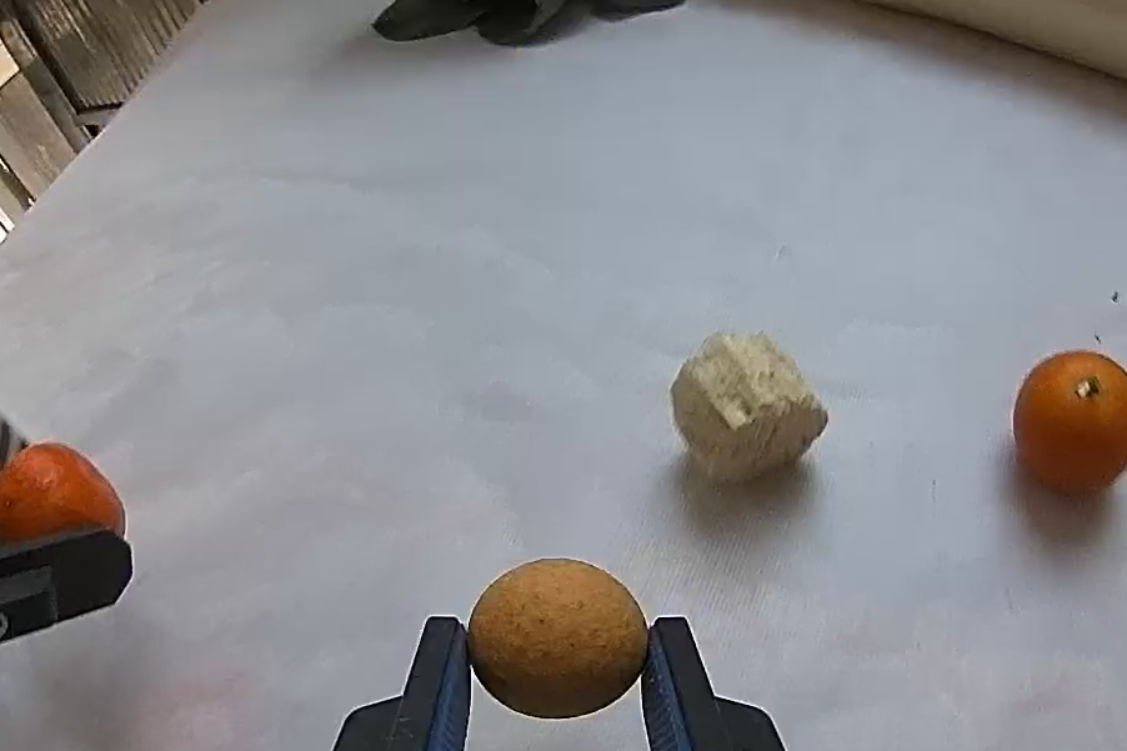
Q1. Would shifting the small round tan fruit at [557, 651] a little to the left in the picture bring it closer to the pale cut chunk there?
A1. no

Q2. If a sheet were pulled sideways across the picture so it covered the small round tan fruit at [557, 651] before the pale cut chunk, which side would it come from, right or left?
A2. left

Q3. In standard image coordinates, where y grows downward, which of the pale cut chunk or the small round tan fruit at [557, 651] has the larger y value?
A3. the small round tan fruit

